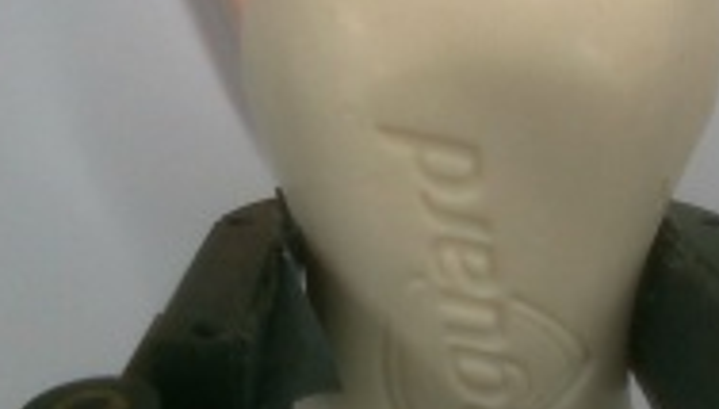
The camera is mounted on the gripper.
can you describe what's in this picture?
a blurry close-up of a smooth cream bar with "guard" moulded into it, sitting between two dark gripper fingers against a pale background.
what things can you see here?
a cream-coloured bar with raised lettering and the dark gripper fingers on either side of it.
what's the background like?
a plain, pale greyish-white surface
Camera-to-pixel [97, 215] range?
It's 19.2 cm away.
